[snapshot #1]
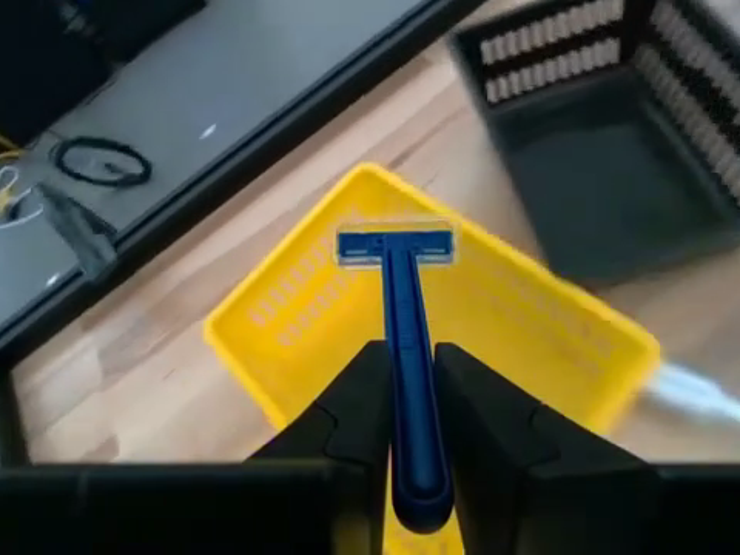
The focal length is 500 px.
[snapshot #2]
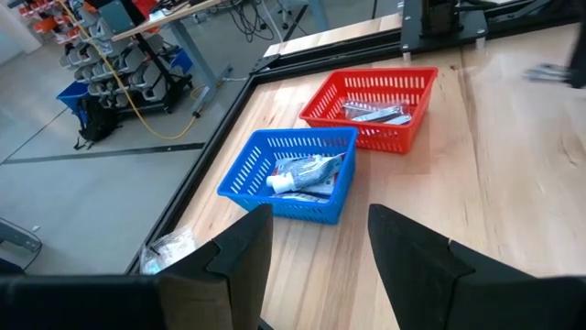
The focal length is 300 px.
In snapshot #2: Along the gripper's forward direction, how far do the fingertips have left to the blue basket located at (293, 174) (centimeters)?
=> Around 24.7 centimeters
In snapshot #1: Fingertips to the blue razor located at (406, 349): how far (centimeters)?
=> Around 0.8 centimeters
